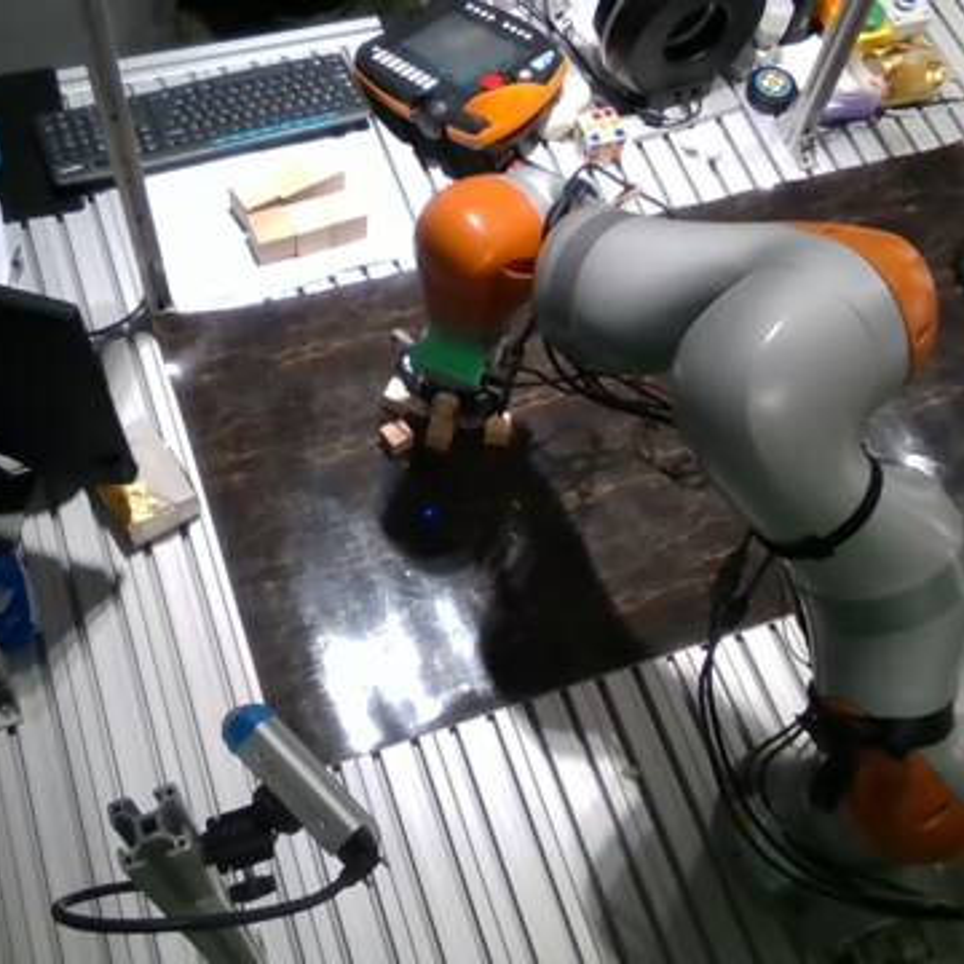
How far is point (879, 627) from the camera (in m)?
0.91
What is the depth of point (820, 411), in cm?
81.4
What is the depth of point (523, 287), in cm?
113.8
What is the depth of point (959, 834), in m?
0.95
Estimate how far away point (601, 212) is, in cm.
101.0
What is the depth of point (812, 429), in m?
0.82
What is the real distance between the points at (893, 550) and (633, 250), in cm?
30.2
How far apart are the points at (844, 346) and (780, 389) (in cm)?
5.4
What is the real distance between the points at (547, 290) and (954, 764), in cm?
49.0
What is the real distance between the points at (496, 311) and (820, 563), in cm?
42.0
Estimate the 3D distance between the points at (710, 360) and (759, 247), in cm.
13.5
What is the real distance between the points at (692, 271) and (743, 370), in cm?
15.4
